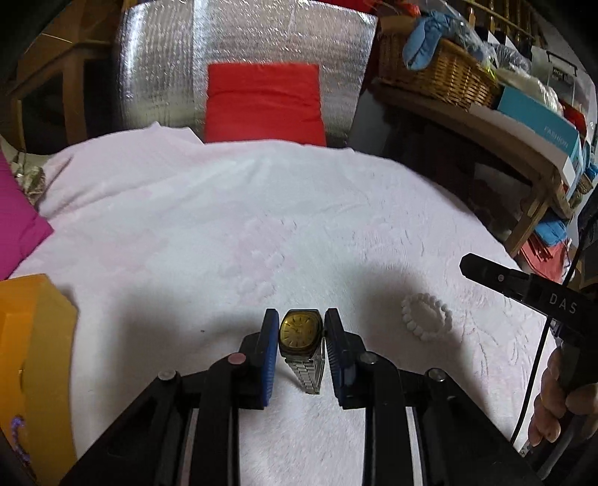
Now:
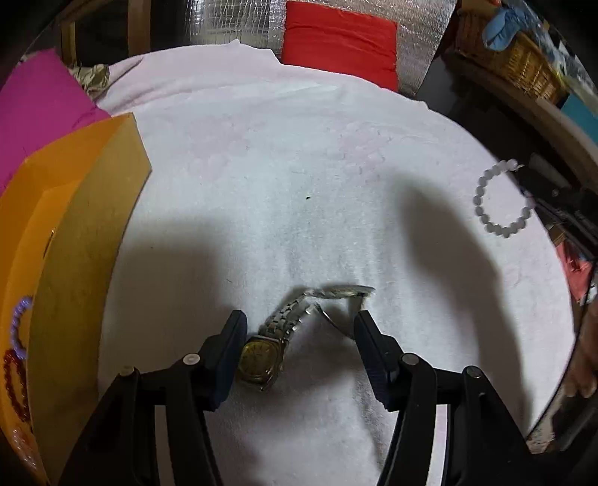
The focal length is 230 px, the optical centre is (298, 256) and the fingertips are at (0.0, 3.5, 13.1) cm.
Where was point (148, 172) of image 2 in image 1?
[76, 314]
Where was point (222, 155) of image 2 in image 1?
[128, 291]
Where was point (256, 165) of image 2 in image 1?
[155, 299]
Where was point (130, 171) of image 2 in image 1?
[59, 324]
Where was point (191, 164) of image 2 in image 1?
[105, 304]
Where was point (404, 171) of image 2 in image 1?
[306, 267]
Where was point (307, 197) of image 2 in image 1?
[200, 330]
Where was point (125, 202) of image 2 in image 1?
[62, 352]
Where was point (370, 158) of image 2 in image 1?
[267, 264]
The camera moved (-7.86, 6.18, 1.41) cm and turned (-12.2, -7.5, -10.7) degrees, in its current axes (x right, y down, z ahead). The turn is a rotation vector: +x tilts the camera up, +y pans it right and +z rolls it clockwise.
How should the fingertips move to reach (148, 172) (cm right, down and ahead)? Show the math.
Match in image 1: (76, 314)
Lens distortion: too large to triangulate
Estimated depth ≈ 16.9 cm
Right of the camera ≈ -13.9 cm
Down from the camera ≈ -7.8 cm
From the fingertips = (right, down, depth) - fingertips = (-13.9, -7.8, 16.9) - (0.0, 3.5, 13.1) = (-13.9, -11.3, 3.8) cm
Between the fingers? no
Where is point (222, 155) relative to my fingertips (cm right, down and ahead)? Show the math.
Match in image 1: (128, 291)
Lens distortion: too large to triangulate
Estimated depth ≈ 20.3 cm
Right of the camera ≈ -7.5 cm
Down from the camera ≈ -10.0 cm
From the fingertips = (right, down, depth) - fingertips = (-7.5, -10.0, 20.3) - (0.0, 3.5, 13.1) = (-7.5, -13.5, 7.2) cm
Between the fingers? no
